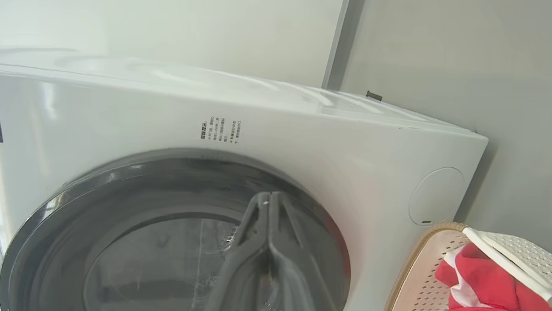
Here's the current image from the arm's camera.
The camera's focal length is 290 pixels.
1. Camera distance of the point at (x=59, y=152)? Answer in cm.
36.1 cm
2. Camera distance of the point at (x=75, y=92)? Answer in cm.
34.9 cm
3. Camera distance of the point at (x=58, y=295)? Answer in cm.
39.2 cm
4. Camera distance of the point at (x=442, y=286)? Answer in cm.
45.6 cm
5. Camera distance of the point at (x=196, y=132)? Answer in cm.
38.8 cm
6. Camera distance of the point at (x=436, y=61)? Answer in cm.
69.1 cm
